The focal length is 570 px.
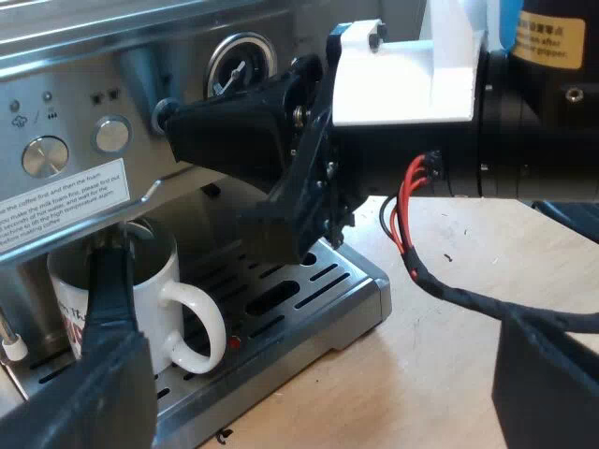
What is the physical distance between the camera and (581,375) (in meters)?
0.089

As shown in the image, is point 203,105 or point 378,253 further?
point 378,253

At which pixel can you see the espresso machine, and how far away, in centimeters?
(84,56), 22.7 centimeters

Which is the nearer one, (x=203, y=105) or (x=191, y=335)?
(x=203, y=105)

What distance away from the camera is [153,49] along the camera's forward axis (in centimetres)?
24.7

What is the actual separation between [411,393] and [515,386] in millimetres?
393

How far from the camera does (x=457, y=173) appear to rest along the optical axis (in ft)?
0.686

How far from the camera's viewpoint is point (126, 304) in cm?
27.9

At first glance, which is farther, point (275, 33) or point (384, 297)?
point (384, 297)

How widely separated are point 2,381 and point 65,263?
110 millimetres

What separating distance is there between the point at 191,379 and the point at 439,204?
407 mm

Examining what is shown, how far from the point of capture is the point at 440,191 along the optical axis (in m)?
0.217

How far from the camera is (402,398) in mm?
482

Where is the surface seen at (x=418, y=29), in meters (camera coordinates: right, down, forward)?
(0.073, -0.138, 0.376)

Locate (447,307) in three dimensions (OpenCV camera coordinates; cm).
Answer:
(14.1, 6.8, 56.8)

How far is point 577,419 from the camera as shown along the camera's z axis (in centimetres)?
8.9

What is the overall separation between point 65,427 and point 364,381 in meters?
0.431

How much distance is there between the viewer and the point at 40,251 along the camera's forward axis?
0.851ft

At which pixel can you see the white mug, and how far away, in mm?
[154, 290], 361 mm
